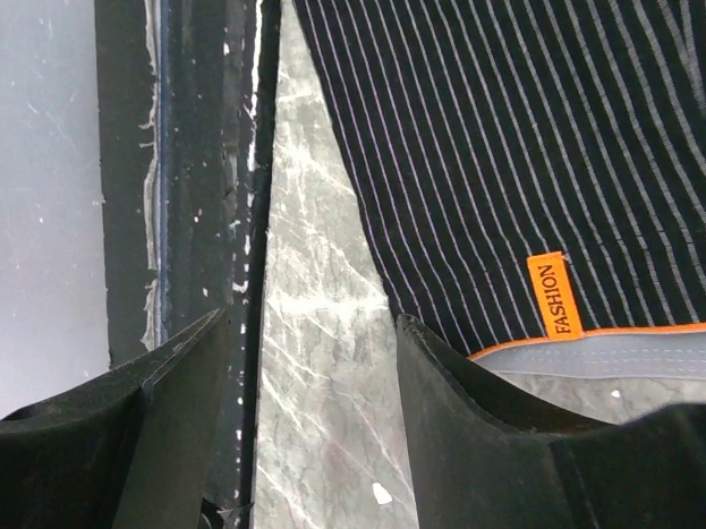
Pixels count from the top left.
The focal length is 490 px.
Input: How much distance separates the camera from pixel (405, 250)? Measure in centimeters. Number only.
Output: 18.7
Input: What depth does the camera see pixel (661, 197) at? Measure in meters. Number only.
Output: 0.141
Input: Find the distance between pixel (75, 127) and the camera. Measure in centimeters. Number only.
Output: 28.4
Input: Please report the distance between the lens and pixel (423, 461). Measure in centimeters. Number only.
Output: 10.6
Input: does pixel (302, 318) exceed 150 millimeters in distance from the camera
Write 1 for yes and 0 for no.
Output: 1
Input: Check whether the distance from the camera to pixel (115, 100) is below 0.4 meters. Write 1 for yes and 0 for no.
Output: 1
